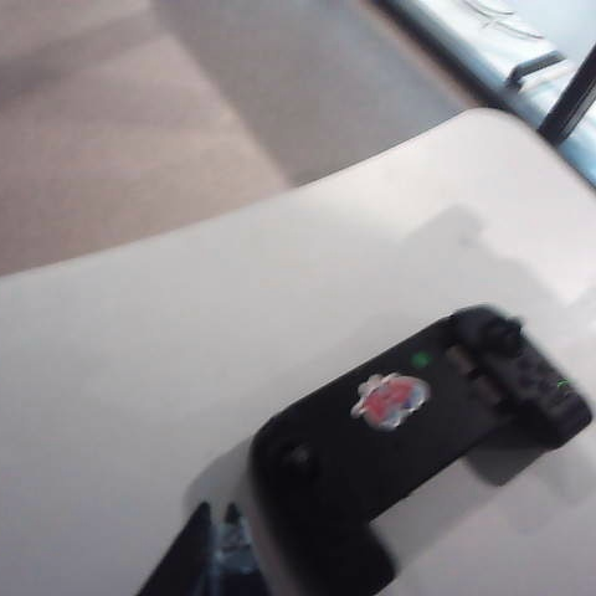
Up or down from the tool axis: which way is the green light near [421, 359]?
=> down
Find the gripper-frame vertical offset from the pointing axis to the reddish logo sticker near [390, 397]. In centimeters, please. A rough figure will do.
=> down by 15
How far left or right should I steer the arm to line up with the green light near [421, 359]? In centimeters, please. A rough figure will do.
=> right by 11
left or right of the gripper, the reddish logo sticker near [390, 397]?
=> right
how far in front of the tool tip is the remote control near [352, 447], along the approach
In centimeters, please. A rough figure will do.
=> 19
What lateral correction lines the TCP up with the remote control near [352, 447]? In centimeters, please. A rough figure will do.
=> right by 6
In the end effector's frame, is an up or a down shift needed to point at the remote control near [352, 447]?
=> down
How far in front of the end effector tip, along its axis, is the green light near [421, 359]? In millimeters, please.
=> 251
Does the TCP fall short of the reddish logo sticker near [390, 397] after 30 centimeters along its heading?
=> no
